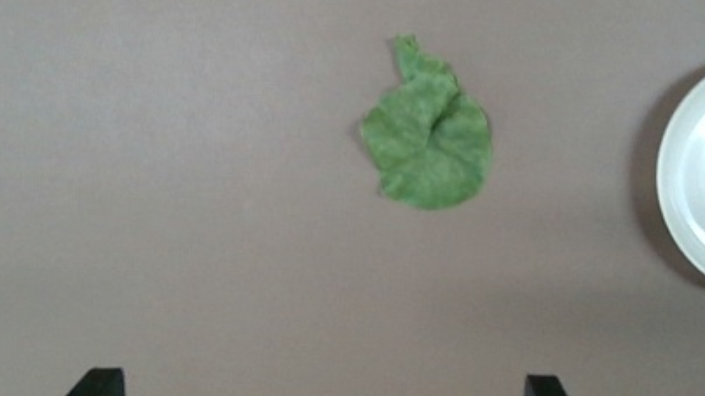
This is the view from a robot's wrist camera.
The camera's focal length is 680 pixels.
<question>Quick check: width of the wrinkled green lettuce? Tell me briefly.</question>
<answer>Maybe 102 millimetres.</answer>
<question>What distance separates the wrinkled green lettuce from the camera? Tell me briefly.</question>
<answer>Roughly 551 millimetres.</answer>
